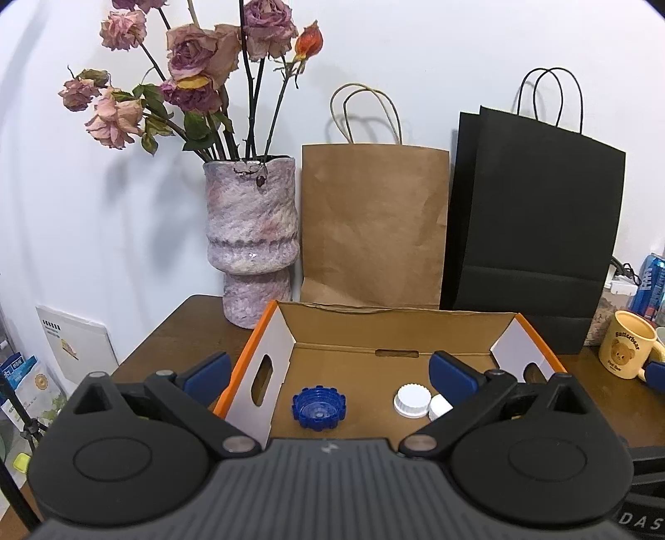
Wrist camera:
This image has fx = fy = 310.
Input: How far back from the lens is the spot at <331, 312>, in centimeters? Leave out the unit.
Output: 38.6
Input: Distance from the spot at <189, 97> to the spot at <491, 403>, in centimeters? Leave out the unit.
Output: 33.5
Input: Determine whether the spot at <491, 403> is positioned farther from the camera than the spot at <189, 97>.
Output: nope
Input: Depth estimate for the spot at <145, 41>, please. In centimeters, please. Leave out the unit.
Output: 37.3
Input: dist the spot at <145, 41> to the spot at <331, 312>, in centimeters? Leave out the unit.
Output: 60.1
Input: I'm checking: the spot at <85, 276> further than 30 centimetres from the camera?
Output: yep
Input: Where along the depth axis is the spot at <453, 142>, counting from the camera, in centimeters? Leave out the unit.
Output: 40.7
